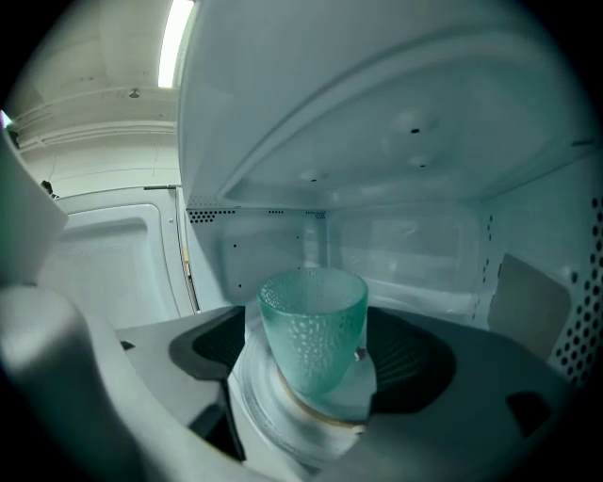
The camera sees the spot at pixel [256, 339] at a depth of 162 millimeters.
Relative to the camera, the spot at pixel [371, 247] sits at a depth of 261 millimeters.
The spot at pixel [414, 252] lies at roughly 205 millimeters from the camera.
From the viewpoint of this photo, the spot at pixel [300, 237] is 290 millimeters away.
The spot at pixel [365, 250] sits 272 millimeters from the camera.
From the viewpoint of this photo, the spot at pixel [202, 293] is 160 millimeters away.
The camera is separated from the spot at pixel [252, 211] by 208 millimeters.
